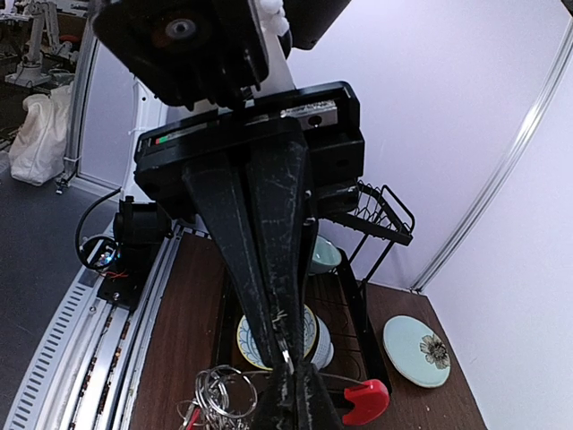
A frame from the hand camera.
Which of these is closer to the viewer: the surface at (115,274) or the surface at (478,205)?
a) the surface at (478,205) b) the surface at (115,274)
Answer: b) the surface at (115,274)
Give me the range from the camera to the surface at (376,318).
a) 35 centimeters b) 66 centimeters
Answer: b) 66 centimeters
What depth does the camera see the surface at (247,310) at?
a) 9 centimeters b) 5 centimeters
Answer: a) 9 centimeters
The surface at (115,274) is how far from the surface at (90,378)?
a) 4 centimeters b) 40 centimeters c) 19 centimeters d) 9 centimeters
Answer: c) 19 centimeters
the depth at the surface at (90,378)?
a) 45 centimeters b) 30 centimeters c) 20 centimeters d) 13 centimeters
Answer: b) 30 centimeters
I'd like to know how much farther the surface at (67,159) is than the surface at (361,156) from where the camera is.
a) 132 centimeters b) 43 centimeters c) 24 centimeters d) 75 centimeters
Answer: b) 43 centimeters
